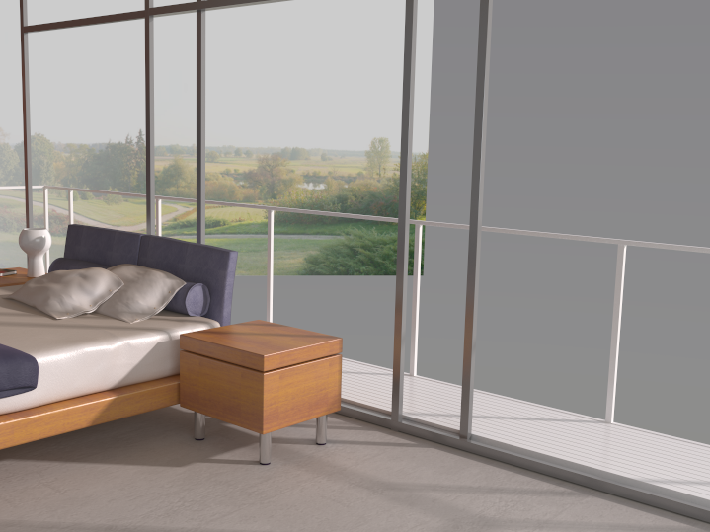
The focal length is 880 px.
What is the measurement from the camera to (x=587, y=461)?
4.22 meters

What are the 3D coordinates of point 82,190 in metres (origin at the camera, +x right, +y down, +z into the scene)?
(-2.49, -0.69, 7.95)

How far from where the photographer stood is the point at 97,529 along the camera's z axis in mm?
3481

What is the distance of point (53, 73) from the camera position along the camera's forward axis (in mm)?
23601

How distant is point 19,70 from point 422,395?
21.4m

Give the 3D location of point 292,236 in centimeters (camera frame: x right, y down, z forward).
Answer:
(-181, -86, 2537)

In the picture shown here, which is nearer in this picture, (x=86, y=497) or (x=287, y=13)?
(x=86, y=497)

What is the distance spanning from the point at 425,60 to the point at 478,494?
22521 millimetres

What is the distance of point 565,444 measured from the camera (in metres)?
4.45

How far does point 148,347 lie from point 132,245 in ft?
4.06

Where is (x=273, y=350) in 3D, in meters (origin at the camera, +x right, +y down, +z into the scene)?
(-0.39, 0.41, 4.18)

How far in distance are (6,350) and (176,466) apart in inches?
37.8

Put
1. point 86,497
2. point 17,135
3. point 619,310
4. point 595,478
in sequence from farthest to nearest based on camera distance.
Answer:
point 17,135 > point 619,310 > point 595,478 > point 86,497

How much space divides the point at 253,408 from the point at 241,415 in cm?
10

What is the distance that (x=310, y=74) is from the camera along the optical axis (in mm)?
24806

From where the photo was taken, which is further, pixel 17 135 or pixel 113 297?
pixel 17 135

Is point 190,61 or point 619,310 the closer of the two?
point 619,310

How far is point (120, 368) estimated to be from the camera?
4.34 meters

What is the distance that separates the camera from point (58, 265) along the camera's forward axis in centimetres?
573

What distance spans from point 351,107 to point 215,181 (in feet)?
14.5

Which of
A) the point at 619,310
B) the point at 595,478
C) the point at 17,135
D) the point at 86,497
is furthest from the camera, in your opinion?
the point at 17,135

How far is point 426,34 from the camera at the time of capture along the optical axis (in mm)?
25231

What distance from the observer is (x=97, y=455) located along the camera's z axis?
4295mm
